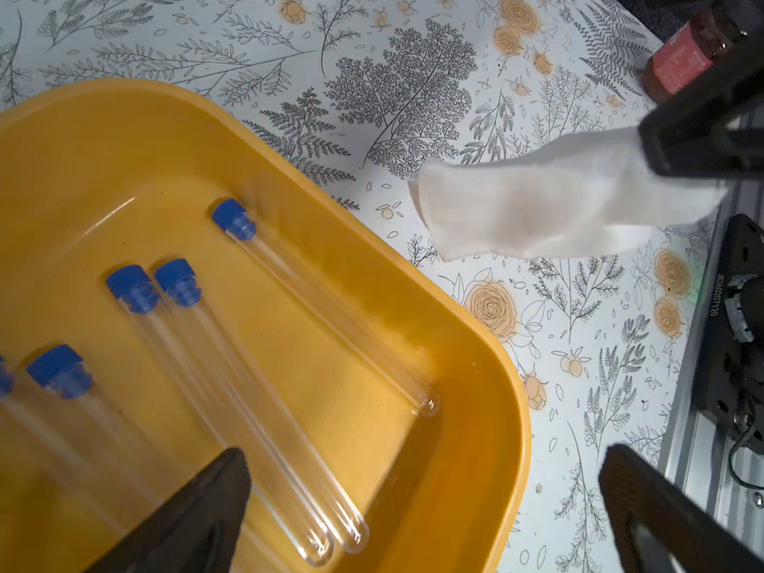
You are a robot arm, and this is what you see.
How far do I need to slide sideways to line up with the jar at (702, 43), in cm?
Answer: 24.8 cm right to line up with the jar at (702, 43).
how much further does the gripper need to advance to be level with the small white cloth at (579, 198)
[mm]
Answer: Looks like 29 mm.
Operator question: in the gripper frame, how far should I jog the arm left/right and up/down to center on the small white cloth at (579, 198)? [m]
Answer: The in-plane displacement from the gripper axis to the small white cloth at (579, 198) amounts to 0.042 m right and 0.057 m up.
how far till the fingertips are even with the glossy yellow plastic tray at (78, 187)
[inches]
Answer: Approx. 4.1 in.
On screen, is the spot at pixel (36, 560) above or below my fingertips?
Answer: The spot at pixel (36, 560) appears below the fingertips in the photo.
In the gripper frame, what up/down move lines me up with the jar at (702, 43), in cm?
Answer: The up/down offset of the jar at (702, 43) from the tool axis, in the gripper's frame, is 9.8 cm up.
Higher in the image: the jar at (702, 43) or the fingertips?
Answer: In the image, the jar at (702, 43) appears higher than the fingertips.
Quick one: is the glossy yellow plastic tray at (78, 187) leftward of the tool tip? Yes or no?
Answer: Yes.
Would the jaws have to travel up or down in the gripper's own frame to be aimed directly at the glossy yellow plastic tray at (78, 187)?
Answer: For pointing at the glossy yellow plastic tray at (78, 187), the required vertical shift in the gripper's frame is up.
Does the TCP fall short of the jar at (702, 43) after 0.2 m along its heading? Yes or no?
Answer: Yes.
